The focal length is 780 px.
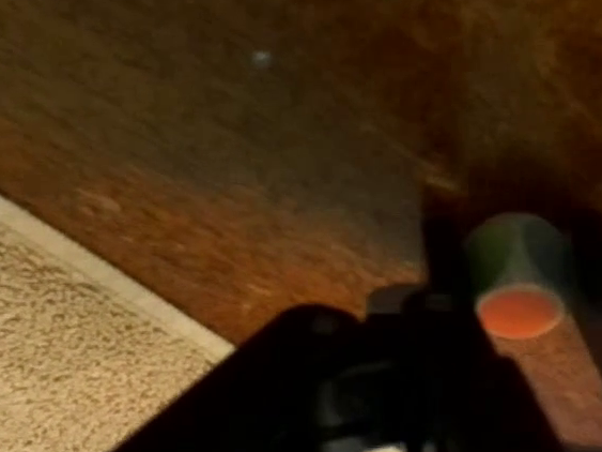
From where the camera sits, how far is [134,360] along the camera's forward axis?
0.720 feet

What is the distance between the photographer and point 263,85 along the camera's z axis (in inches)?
5.86

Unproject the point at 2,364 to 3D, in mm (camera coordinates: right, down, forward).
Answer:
(-82, 38, 227)

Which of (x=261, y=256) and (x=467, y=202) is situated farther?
(x=261, y=256)

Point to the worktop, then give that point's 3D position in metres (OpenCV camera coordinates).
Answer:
(110,64), at (-0.035, -0.030, 0.150)

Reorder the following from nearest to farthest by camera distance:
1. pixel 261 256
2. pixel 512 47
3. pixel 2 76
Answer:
pixel 512 47, pixel 2 76, pixel 261 256

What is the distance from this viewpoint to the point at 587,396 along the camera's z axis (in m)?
0.216

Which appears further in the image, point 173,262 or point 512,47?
point 173,262

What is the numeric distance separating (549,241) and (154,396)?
12.6 centimetres

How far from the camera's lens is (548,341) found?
19.9cm

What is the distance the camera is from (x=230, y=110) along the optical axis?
0.508 ft

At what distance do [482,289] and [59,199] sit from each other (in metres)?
0.095

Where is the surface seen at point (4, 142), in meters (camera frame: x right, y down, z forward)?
(-0.061, -0.018, 0.169)

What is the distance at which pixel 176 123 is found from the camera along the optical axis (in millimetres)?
159

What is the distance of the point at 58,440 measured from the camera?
0.259m

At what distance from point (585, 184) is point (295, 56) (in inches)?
2.58

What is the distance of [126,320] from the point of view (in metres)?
0.208

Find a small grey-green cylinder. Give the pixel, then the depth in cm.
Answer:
[519, 268], 15.6 cm

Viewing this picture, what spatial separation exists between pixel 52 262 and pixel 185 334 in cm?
3.9
